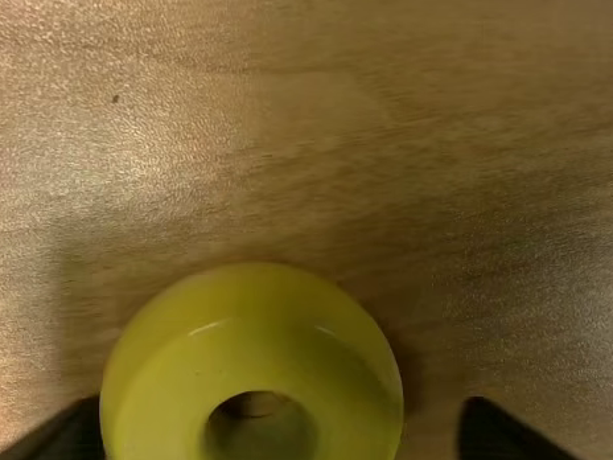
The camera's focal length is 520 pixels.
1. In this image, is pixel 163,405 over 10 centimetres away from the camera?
No.
